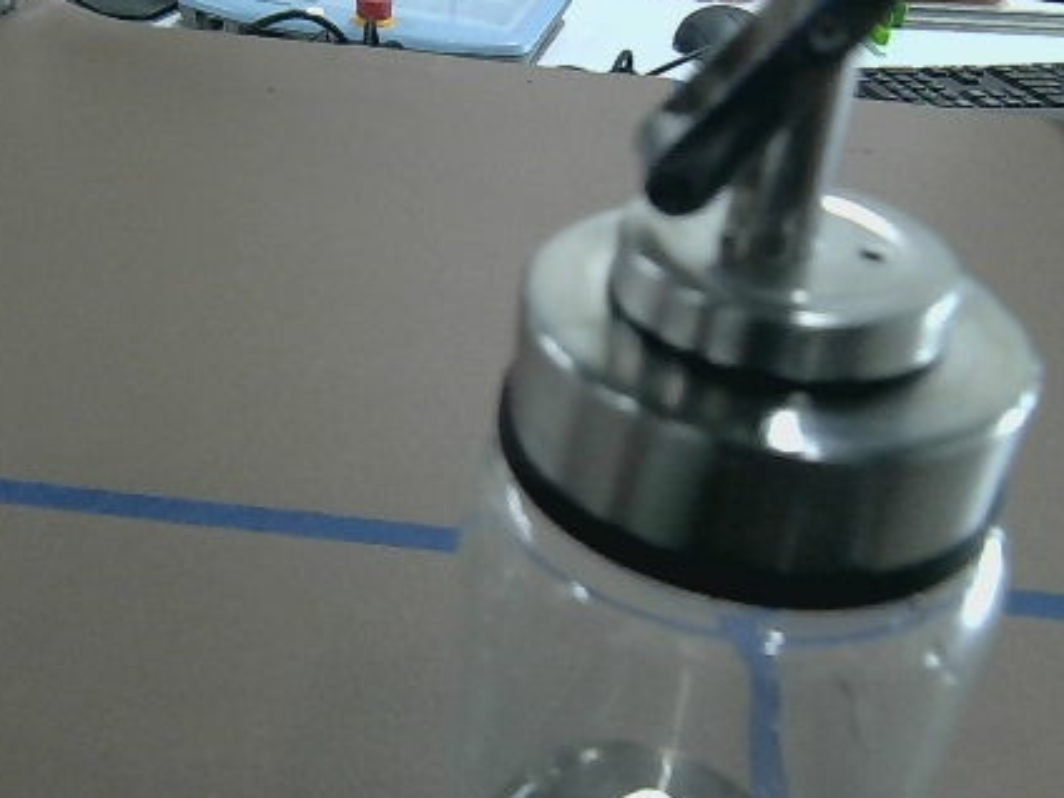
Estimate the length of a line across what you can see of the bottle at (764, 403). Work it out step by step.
Real size ≈ 4.8 cm
Edges: (513, 361), (1016, 447)
Size in pixels = sqrt((1016 - 513)^2 + (447 - 361)^2) = 510 px
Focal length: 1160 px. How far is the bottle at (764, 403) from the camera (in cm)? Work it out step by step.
Depth = focal length * real size / size in pixels = 1160 * 4.8 / 510 = 10.9 cm
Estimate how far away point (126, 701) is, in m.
0.271
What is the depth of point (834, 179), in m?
0.559
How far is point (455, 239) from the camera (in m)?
0.475
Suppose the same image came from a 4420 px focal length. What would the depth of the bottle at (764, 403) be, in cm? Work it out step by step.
Depth = focal length * real size / size in pixels = 4420 * 4.8 / 510 = 41.6 cm
